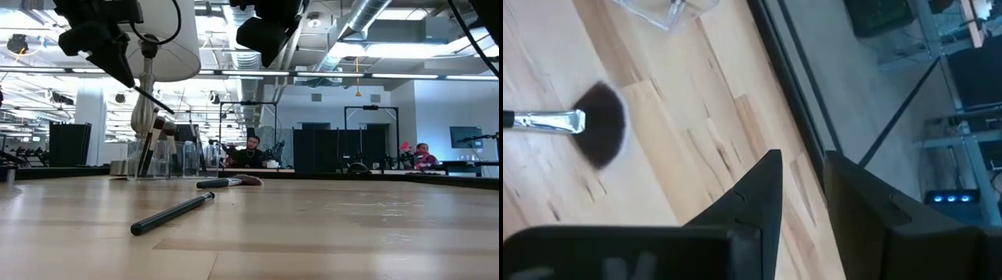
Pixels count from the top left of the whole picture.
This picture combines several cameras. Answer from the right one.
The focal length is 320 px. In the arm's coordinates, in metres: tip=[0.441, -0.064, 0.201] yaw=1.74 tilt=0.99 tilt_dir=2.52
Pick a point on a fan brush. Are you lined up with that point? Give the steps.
Fan brush: at (577, 122)
Where the gripper would land if lowered vertically: (587, 176)
Error right in the picture ≈ -0.015 m
Error up in the picture ≈ 0.040 m
Picture right, in the arm's axes = (cos(yaw), sin(yaw)) = (cos(1.74), sin(1.74)) = (-0.168, 0.986)
Picture up, in the arm's axes = (-sin(yaw), cos(yaw)) = (-0.986, -0.168)
Move = error right × picture right + error up × picture up = -0.015 × (-0.168, 0.986) + 0.040 × (-0.986, -0.168) = (-0.037, -0.022) m
Target = tip + move = (0.441, -0.064) + (-0.037, -0.022) = (0.404, -0.086) m
Distance to move = √((-0.037)² + (-0.022)²) = 0.043 m
Lined up (within 0.02 m)? 0.043 ≥ 0.02, so no
